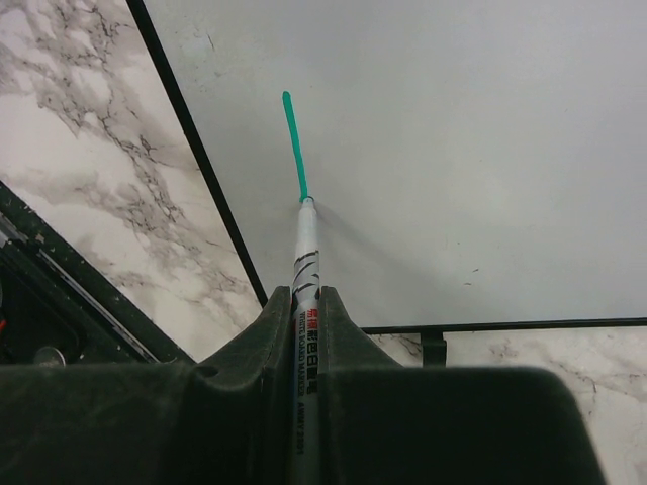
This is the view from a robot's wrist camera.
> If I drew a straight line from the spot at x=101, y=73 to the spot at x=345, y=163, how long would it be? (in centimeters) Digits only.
24.6
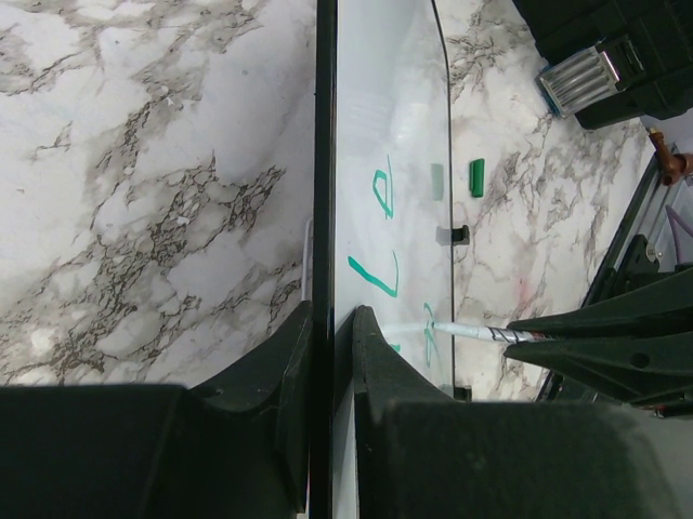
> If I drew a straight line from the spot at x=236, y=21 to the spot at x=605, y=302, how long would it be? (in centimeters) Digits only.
33.4
